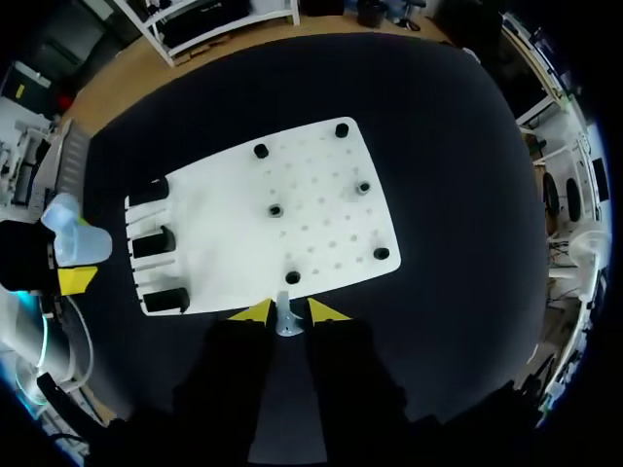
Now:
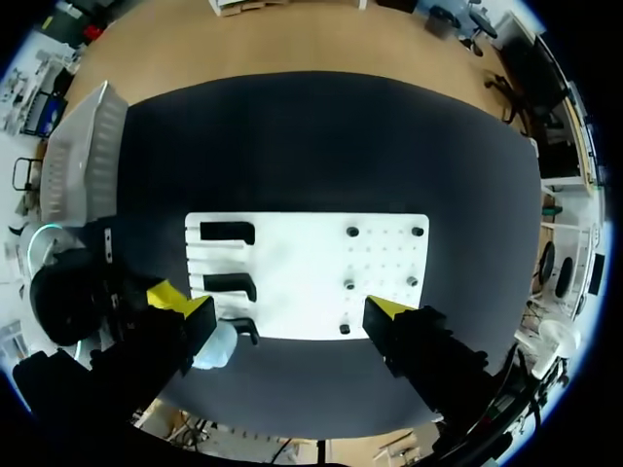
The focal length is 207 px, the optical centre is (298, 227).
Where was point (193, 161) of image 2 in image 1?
[132, 154]
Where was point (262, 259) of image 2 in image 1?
[183, 212]
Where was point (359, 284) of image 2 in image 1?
[291, 209]
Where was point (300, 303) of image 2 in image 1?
[227, 252]
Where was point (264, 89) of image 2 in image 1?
[181, 83]
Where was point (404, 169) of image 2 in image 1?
[310, 89]
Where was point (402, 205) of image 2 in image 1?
[317, 117]
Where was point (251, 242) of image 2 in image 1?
[165, 196]
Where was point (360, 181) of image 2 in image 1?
[265, 111]
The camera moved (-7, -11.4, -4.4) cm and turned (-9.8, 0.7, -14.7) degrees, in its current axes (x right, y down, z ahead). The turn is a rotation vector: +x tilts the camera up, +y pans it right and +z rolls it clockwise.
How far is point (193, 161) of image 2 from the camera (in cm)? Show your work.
In image 1: (132, 154)
Lens distortion: too large to triangulate
Depth ≈ 22.9 cm
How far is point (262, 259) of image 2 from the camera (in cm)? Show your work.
In image 1: (183, 212)
Lens distortion: too large to triangulate
Depth ≈ 22.7 cm
